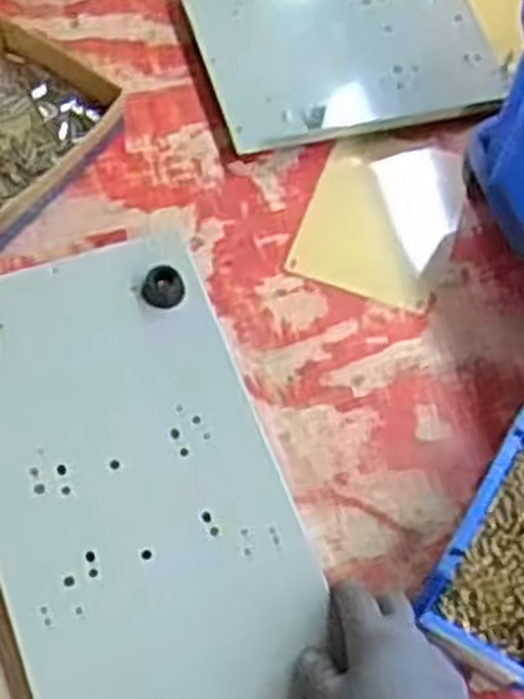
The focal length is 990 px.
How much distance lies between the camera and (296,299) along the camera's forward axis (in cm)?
76.4

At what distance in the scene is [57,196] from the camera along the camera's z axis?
79.9cm

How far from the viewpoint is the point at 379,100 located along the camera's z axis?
84.3cm

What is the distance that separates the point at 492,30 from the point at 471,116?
0.086m

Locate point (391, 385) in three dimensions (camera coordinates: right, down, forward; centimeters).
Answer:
(9.6, 2.7, 73.5)

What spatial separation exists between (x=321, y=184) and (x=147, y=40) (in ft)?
0.679

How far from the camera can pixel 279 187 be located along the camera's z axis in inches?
32.15

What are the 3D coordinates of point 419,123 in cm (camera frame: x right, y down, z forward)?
(13.1, -18.7, 84.1)

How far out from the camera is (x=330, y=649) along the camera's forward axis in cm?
58.5

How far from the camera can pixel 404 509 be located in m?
0.690

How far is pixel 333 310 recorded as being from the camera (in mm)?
764

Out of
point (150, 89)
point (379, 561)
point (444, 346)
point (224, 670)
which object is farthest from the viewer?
point (150, 89)

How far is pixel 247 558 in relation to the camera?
0.642 m

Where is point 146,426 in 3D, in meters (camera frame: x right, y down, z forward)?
(-0.080, 0.054, 0.680)

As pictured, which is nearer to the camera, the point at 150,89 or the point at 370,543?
the point at 370,543

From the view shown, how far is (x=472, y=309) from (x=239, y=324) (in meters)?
0.182

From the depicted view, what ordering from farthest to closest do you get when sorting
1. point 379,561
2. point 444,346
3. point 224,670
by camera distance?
1. point 444,346
2. point 379,561
3. point 224,670

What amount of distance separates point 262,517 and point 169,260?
0.207 m

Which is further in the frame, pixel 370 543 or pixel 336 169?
pixel 336 169

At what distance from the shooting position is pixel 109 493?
65.8 cm

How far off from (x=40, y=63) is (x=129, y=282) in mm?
230

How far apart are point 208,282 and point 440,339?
183 mm

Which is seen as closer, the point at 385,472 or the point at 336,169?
the point at 385,472
